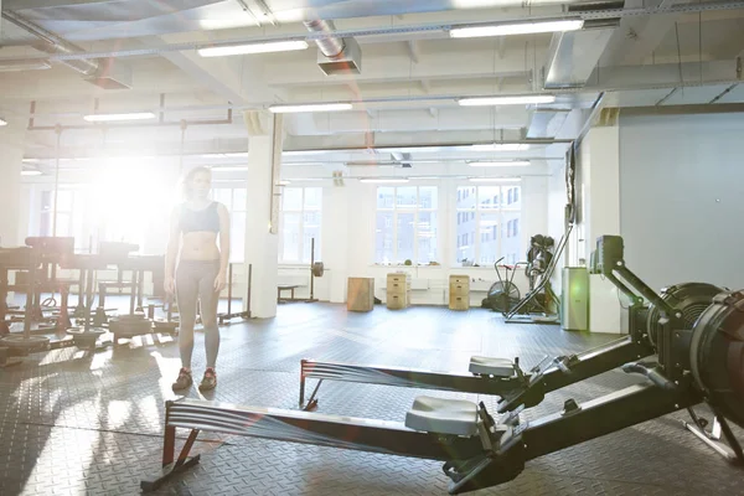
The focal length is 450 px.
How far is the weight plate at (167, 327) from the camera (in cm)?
550.4
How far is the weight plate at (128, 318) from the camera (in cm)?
505.5
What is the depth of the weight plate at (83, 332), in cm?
446.5
